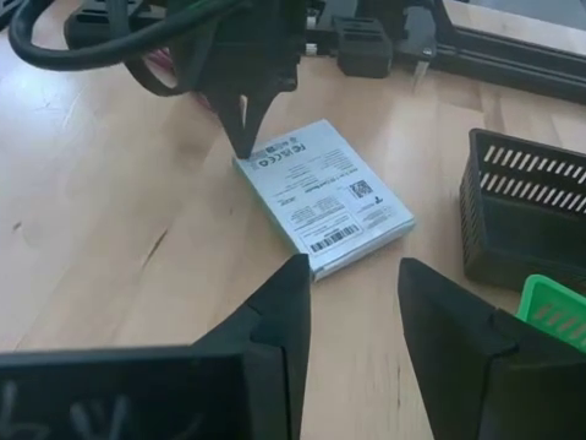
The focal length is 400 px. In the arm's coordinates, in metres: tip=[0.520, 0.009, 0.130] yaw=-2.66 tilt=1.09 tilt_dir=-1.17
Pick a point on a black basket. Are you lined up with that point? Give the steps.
Black basket: at (575, 218)
Going straight down, the gripper lands at: (303, 421)
Offset right in the image ≈ 0.218 m
Offset up in the image ≈ 0.159 m
Image right, in the arm's axes = (cos(yaw), sin(yaw)) = (cos(-2.66), sin(-2.66)) = (-0.886, -0.463)
Image up, in the arm's axes = (-sin(yaw), cos(yaw)) = (0.463, -0.886)
Move = offset right × image right + offset up × image up = 0.218 × (-0.886, -0.463) + 0.159 × (0.463, -0.886) = (-0.120, -0.242) m
Goal = tip + move = (0.520, 0.009) + (-0.120, -0.242) = (0.400, -0.233) m
Length of the move = √((-0.120)² + (-0.242)²) = 0.270 m
Lined up (within 0.02 m)? 0.270 ≥ 0.02, so no
